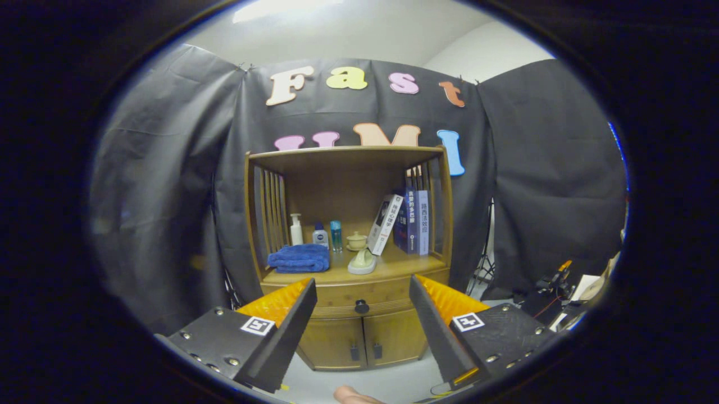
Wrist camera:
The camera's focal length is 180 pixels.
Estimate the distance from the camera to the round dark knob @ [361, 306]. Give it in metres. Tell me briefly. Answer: About 0.420 m.
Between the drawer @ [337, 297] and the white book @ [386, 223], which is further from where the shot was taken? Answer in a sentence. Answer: The more distant is the white book.
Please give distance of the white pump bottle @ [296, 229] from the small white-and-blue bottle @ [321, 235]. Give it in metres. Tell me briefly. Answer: 0.101 m or so.
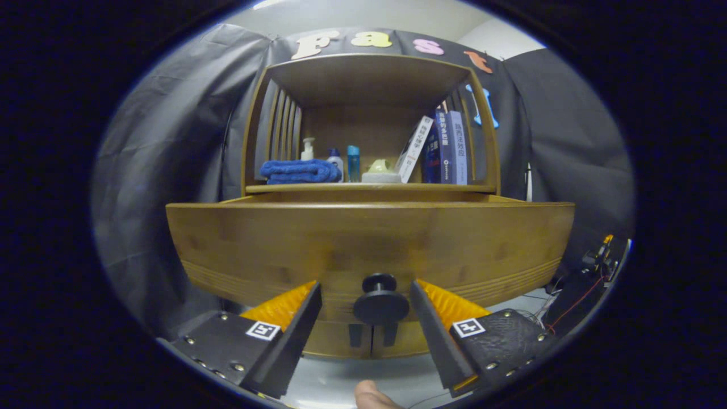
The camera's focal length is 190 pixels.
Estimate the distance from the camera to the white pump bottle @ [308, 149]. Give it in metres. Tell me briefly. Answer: About 0.574 m.
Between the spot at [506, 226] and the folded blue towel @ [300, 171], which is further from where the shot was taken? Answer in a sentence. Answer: The more distant is the folded blue towel @ [300, 171].
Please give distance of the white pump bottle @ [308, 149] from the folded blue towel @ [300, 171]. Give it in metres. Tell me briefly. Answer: 0.256 m or so.
